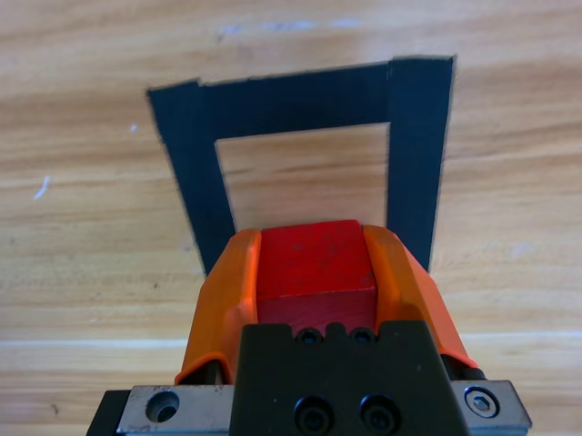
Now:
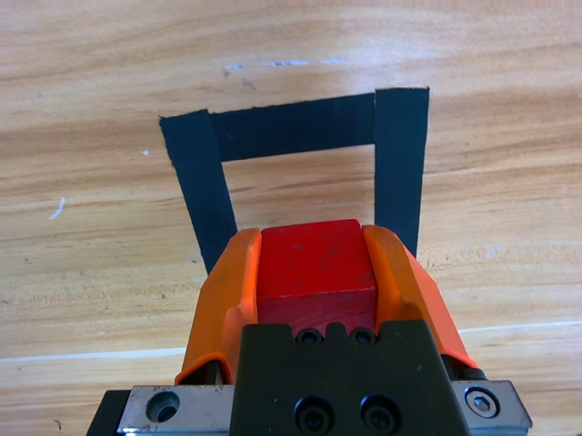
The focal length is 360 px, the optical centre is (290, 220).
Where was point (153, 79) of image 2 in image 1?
[138, 43]
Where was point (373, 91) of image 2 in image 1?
[388, 60]
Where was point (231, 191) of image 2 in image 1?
[227, 173]
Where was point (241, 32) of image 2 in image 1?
out of view
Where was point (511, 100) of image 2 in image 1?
[554, 72]
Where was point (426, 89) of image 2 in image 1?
[449, 60]
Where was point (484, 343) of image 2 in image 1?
[504, 351]
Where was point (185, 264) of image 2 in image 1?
[178, 252]
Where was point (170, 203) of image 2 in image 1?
[161, 184]
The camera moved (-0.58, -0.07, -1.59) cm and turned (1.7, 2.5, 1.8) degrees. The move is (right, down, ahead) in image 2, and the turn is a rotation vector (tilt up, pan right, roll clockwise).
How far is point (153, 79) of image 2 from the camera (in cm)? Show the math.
Match in image 1: (138, 43)
Lens distortion: small
With the camera's turn undone = (138, 43) rotated by (-1.7, -2.5, -1.8) degrees = (116, 58)
Parallax in x = 116 - 153 = -37 px
Pixels from centre = 116 - 290 = -174 px
Depth = (focal length * move right - pixels from centre * move ahead) / parallax = (360 * (-0.58) - (-174) * (-1.59)) / (-37) = (-208.8 - 276.66) / (-37) = -485.46 / (-37) = 13.1 cm
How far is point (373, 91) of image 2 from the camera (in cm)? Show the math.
Match in image 1: (388, 60)
Lens distortion: small
With the camera's turn undone = (388, 60) rotated by (-1.7, -2.5, -1.8) degrees = (365, 72)
Parallax in y = 72 - 91 = -19 px
Pixels from centre = 72 - 220 = -148 px
Depth = (focal length * move down - pixels from centre * move ahead) / parallax = (360 * (-0.07) - (-148) * (-1.59)) / (-19) = (-25.2 - 235.32) / (-19) = -260.52 / (-19) = 13.7 cm
